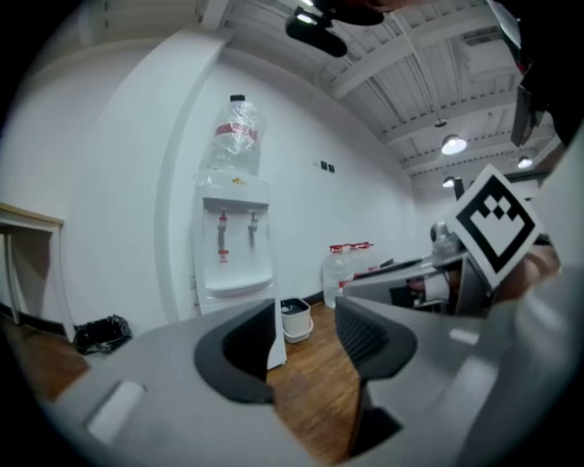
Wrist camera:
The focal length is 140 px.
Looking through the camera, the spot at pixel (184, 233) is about 64.3 cm away.
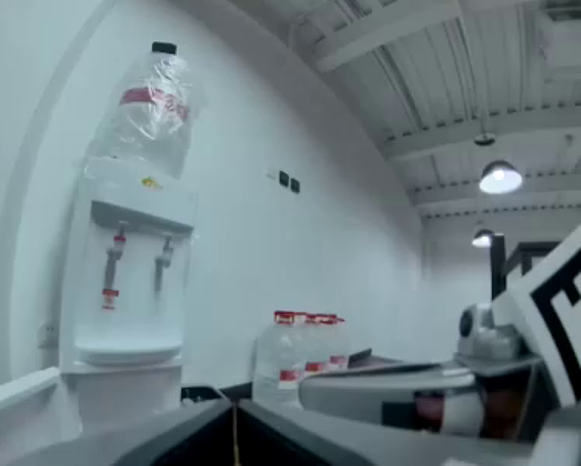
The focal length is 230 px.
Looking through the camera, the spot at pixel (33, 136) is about 39.4 cm away.
